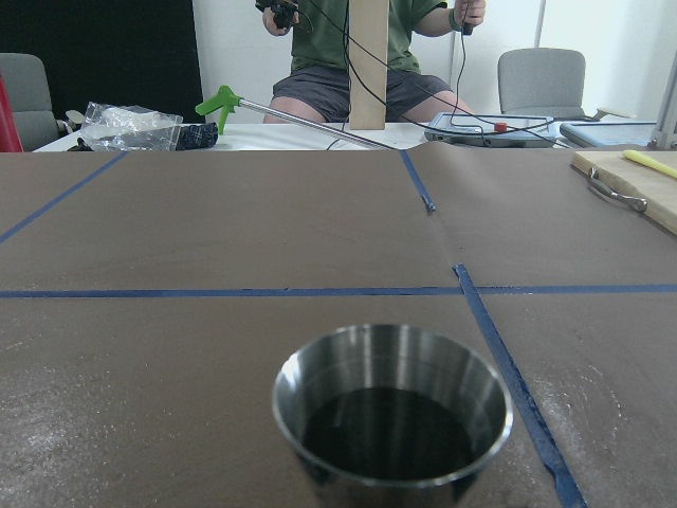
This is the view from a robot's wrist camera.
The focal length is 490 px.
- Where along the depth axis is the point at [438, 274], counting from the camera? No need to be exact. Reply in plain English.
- The camera is 386 mm from the point at [438, 274].
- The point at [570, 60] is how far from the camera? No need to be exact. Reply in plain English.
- I'd estimate 2201 mm.
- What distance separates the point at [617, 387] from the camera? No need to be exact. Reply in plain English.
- I'd estimate 270 mm.
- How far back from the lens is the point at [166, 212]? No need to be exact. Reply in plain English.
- I'd say 507 mm.
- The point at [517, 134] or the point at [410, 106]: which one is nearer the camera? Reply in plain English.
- Closer: the point at [517, 134]
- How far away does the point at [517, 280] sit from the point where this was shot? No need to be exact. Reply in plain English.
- About 377 mm from the camera.
